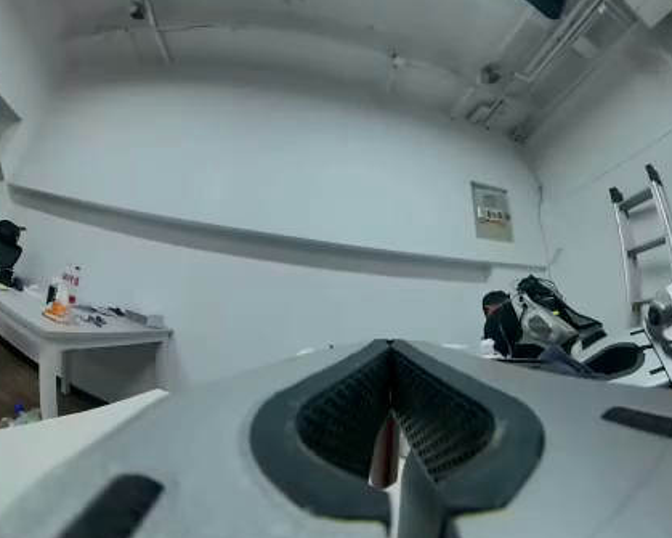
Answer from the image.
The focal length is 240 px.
[INFO] the spot at pixel x=522, y=182 distance to camera: 2.1 meters
[INFO] the spot at pixel x=267, y=98 distance to camera: 1.9 meters
[INFO] the spot at pixel x=506, y=158 distance to camera: 2.1 meters
